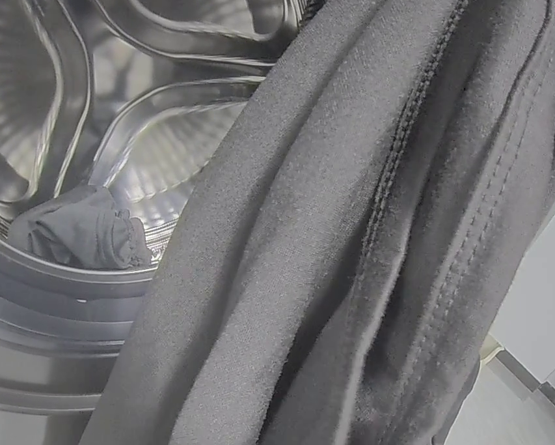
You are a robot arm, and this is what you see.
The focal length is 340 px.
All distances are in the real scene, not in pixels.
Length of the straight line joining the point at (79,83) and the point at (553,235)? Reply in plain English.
Best guess: 2.477 m.
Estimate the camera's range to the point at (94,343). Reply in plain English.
Looks like 0.228 m.
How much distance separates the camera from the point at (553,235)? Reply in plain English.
It's roughly 1.817 m from the lens.
